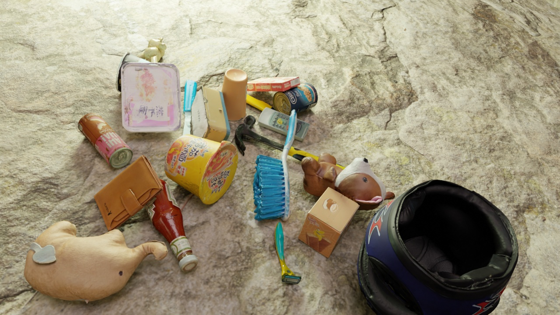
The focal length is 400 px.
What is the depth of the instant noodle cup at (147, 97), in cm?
98.9
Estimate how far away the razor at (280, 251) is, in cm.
80.9
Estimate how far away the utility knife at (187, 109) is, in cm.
107.3
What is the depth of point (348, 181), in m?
0.83
